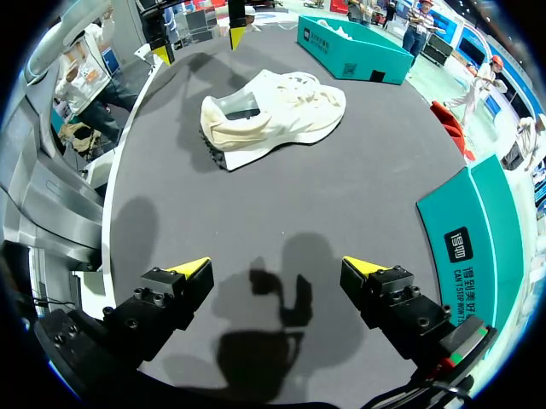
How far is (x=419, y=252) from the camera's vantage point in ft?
0.78

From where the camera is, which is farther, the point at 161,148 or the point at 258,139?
the point at 161,148

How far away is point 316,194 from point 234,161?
0.15 metres

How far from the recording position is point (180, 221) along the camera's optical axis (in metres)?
0.27

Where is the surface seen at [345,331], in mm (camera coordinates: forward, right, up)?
(196, 99, -197)

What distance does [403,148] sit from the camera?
327mm

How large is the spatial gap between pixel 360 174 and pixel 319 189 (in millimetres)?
87

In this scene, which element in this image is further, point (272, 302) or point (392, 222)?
point (392, 222)

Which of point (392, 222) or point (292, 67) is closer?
point (392, 222)

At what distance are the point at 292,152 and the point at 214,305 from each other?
28.2 centimetres

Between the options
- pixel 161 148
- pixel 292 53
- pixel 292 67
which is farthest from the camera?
pixel 292 53

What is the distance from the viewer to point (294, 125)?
10.87 inches

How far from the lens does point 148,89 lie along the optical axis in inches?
17.97

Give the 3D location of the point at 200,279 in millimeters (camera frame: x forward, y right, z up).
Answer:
(86, -42, -46)

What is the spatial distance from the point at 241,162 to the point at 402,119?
430 mm

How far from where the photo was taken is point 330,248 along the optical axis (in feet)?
0.82

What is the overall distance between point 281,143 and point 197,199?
6.79 inches

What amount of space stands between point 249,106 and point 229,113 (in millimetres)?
35

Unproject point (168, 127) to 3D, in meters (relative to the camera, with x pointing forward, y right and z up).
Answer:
(0.354, -0.259, 0.165)

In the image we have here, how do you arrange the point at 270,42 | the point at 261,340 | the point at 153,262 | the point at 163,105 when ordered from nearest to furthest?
the point at 261,340
the point at 153,262
the point at 163,105
the point at 270,42

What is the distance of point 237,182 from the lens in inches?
11.47

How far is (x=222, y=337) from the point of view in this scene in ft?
0.63

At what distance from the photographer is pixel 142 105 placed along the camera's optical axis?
413 mm
